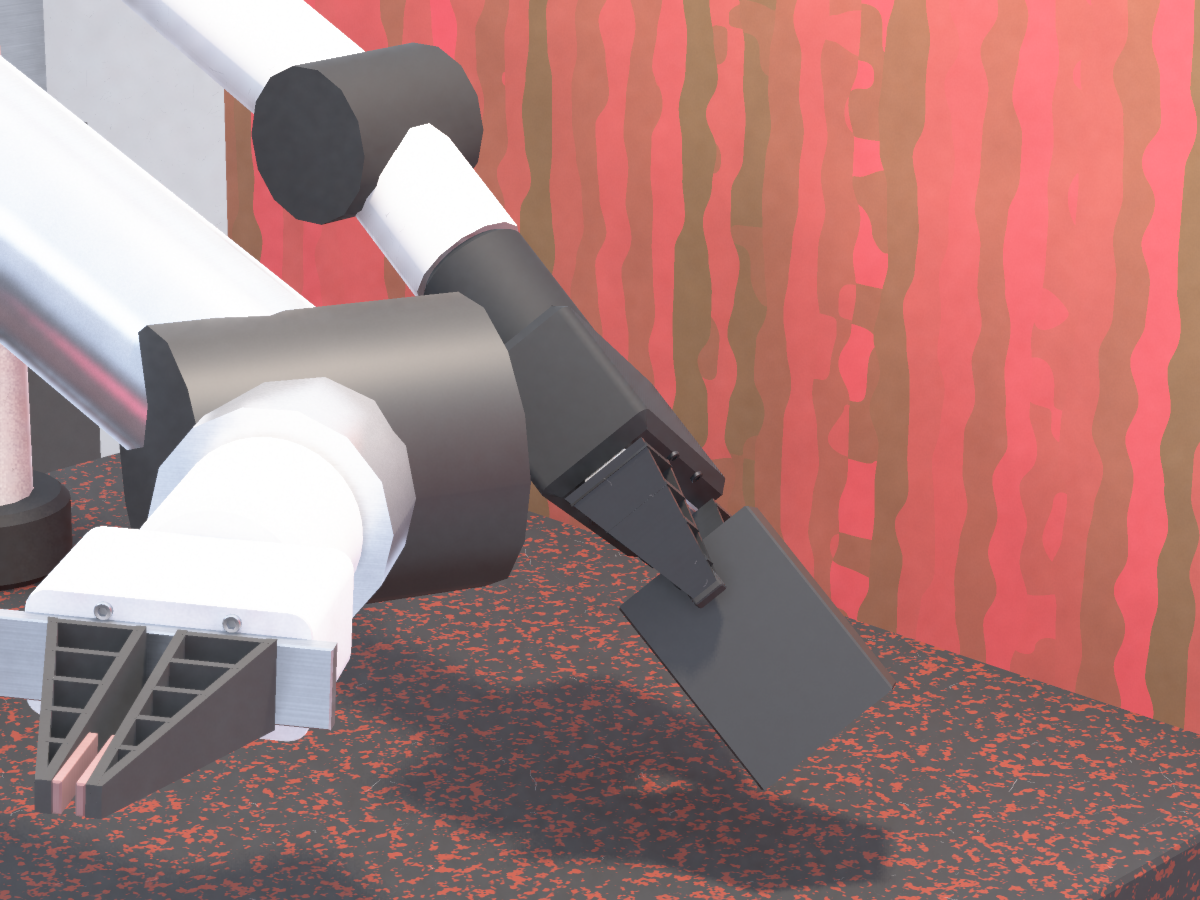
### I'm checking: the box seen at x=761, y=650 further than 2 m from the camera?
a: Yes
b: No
b

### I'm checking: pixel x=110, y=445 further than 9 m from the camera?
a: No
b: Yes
a

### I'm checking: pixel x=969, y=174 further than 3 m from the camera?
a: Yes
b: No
b

